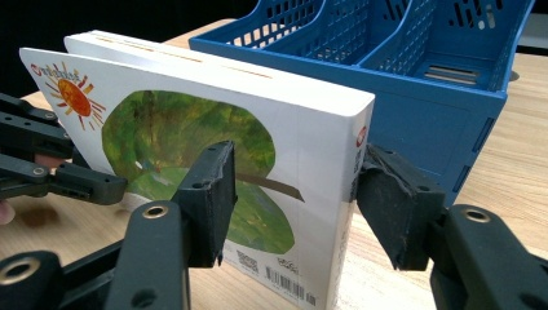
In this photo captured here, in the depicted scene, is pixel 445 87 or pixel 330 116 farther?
pixel 445 87

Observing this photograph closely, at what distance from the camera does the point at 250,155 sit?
0.324 ft

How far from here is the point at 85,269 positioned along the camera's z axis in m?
0.066

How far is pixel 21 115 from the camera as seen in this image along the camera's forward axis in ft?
0.650

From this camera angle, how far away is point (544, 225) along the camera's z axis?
188 mm

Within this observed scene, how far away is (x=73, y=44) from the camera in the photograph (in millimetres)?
166

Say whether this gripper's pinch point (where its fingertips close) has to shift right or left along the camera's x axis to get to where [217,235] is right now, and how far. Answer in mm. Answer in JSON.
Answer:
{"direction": "left", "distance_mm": 24}

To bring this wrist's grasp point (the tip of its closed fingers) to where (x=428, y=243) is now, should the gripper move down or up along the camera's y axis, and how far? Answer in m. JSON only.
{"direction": "down", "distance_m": 0.017}

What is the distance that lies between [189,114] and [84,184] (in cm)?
11.8

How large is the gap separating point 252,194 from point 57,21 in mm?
1133

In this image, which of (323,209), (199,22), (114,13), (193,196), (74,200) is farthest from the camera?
(199,22)

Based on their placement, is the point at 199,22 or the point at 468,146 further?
the point at 199,22

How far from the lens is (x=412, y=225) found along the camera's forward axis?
2.91 inches

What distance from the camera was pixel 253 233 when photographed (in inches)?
5.43

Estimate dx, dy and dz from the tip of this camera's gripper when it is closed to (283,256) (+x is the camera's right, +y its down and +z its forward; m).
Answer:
(-0.004, 0.042, 0.021)

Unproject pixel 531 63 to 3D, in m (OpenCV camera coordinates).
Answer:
(0.337, -0.119, 0.364)

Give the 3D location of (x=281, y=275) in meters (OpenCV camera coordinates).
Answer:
(0.004, 0.065, 0.150)

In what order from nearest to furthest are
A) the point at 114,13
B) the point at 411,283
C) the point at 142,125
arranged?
the point at 142,125, the point at 411,283, the point at 114,13

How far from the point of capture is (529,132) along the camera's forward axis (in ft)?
0.856

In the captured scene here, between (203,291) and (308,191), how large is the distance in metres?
0.119

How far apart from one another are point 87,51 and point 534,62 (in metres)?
0.501

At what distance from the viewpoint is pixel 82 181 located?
177 millimetres

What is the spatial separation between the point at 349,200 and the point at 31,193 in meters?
0.186

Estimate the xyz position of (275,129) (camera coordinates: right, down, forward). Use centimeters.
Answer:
(0.1, -0.8, 8.7)

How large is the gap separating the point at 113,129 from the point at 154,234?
0.127 meters

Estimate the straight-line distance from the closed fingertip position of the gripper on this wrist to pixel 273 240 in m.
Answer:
0.039

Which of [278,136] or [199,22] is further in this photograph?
[199,22]
